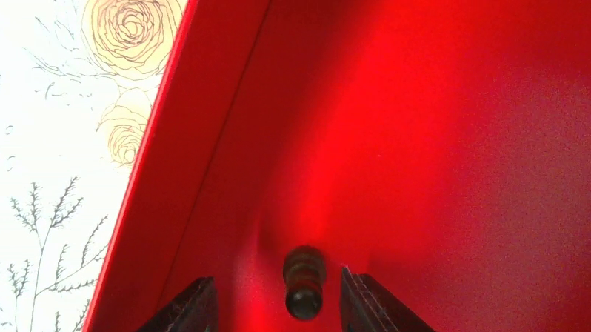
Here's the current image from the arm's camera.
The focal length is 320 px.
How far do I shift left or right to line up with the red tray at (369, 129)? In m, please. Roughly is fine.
Should be 0.03 m right.
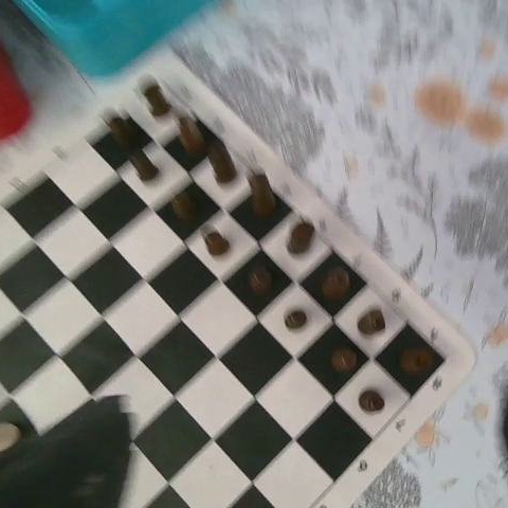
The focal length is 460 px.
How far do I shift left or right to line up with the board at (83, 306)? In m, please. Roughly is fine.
Should be 0.17 m left.
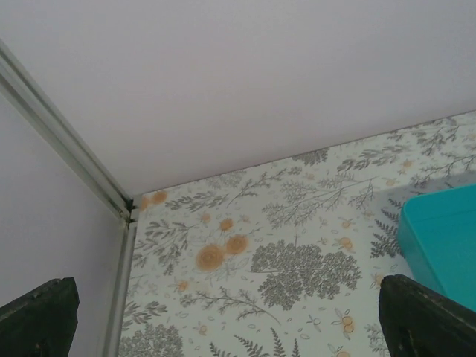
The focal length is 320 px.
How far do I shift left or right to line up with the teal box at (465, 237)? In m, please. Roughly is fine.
Should be 0.27 m right.
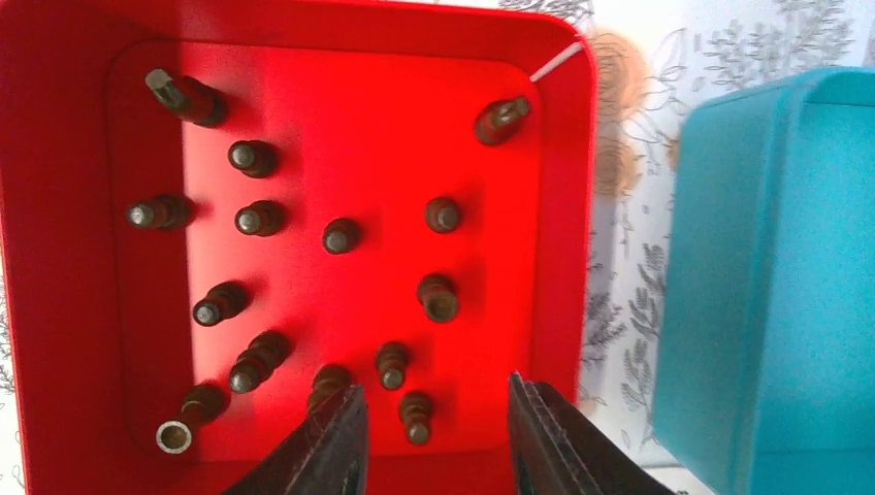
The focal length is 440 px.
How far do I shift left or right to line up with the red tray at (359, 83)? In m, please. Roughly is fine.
Should be 0.04 m left.
